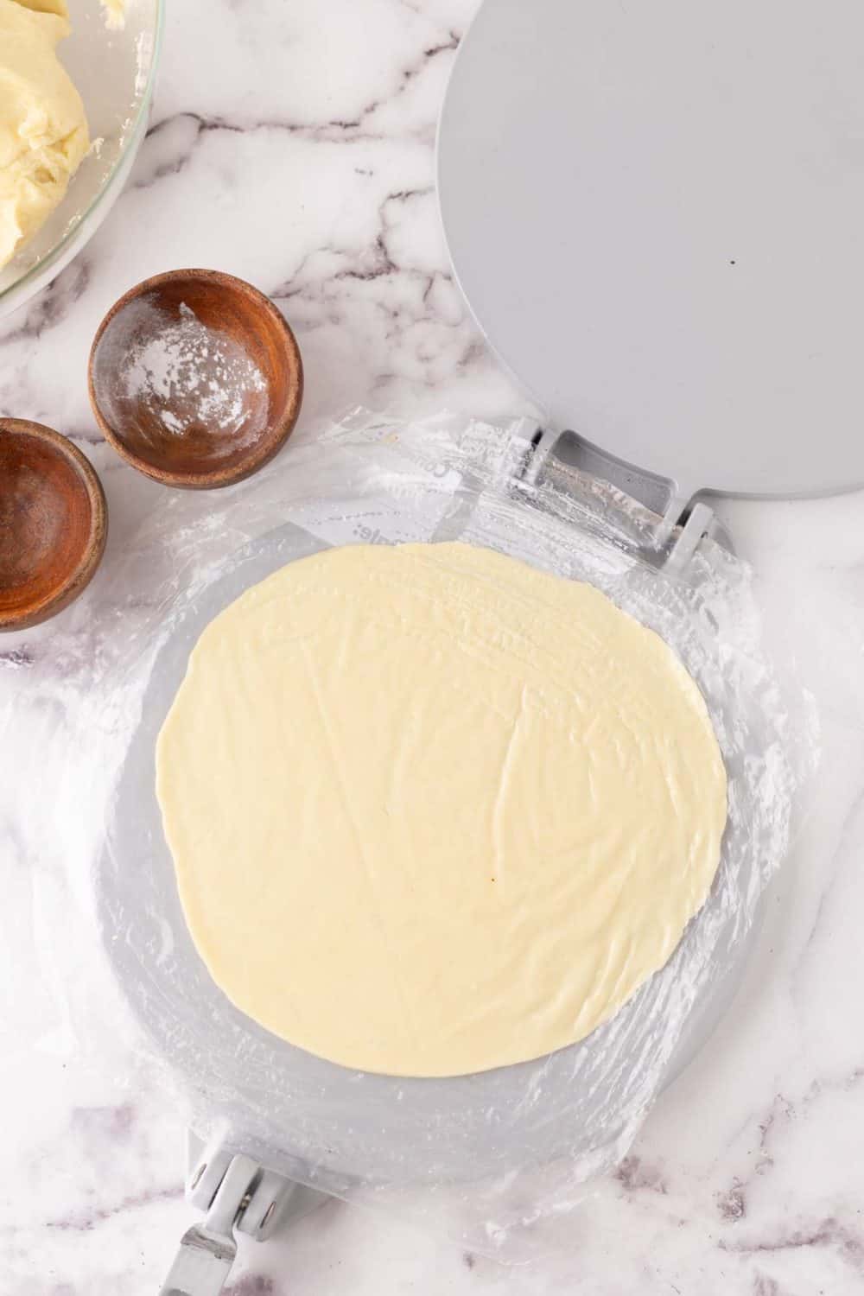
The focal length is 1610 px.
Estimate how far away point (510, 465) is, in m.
0.582
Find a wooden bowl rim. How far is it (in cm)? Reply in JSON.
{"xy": [263, 441], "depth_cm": 57.0}
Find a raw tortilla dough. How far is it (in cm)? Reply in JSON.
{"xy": [436, 805], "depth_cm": 56.6}
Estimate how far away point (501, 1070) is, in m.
0.566
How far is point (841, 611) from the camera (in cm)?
59.0
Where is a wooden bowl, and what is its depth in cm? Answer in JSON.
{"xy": [196, 378], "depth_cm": 58.6}
